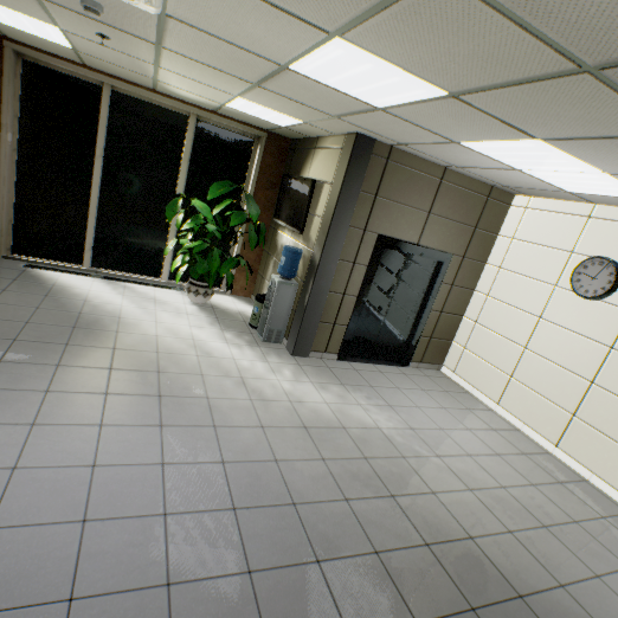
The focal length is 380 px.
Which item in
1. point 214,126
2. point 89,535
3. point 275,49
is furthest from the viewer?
point 214,126

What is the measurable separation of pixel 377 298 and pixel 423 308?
91cm

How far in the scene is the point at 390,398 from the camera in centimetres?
544

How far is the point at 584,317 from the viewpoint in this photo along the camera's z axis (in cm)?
518

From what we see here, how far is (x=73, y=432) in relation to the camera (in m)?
3.08

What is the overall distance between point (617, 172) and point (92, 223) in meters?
7.39

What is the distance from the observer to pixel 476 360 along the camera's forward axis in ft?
21.6

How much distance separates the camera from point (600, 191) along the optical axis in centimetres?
445

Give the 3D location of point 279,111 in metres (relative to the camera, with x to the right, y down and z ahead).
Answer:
(-0.40, -2.65, 5.14)

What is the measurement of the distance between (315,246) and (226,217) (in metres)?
2.78

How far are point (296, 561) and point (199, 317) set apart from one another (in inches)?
173

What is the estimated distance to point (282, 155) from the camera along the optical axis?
7.40 meters

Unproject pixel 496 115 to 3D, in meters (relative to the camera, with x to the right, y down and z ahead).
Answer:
(1.44, -1.49, 2.98)

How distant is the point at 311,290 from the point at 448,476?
116 inches

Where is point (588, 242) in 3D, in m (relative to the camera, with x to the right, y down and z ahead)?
(3.80, -0.90, 5.27)

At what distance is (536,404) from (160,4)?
6284 mm

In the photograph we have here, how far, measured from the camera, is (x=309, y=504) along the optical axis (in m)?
3.09

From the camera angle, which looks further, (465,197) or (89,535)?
(465,197)

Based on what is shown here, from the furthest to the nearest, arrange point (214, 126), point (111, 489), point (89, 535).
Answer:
point (214, 126)
point (111, 489)
point (89, 535)

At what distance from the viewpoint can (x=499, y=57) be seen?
6.88ft

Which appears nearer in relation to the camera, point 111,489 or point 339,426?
point 111,489

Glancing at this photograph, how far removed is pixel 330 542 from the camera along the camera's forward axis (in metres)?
2.80
